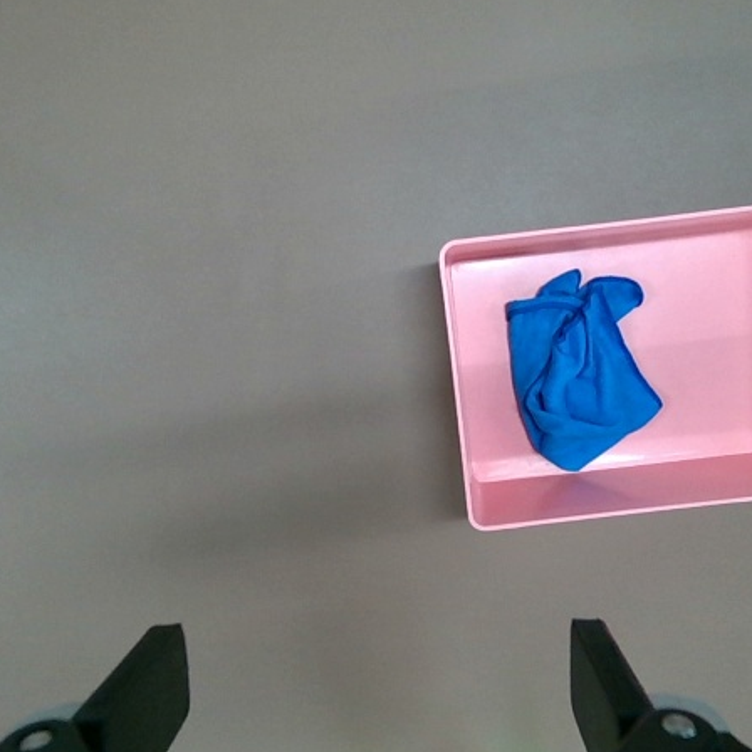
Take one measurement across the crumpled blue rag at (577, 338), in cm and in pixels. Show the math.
True span ≈ 17.4 cm
Opposite edges: (566, 272), (598, 456)
Span in the image = √((598 − 566)² + (456 − 272)²) = 187 px
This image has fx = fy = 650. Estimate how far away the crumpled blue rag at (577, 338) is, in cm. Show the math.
Distance = focal length × true span ÷ span in the image = 650 × 17.4 ÷ 187 = 60.5 cm
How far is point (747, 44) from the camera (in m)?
0.572
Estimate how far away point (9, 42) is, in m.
0.584
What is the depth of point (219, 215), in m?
0.606
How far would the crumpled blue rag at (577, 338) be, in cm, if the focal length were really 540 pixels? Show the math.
Distance = focal length × true span ÷ span in the image = 540 × 17.4 ÷ 187 = 50.2 cm
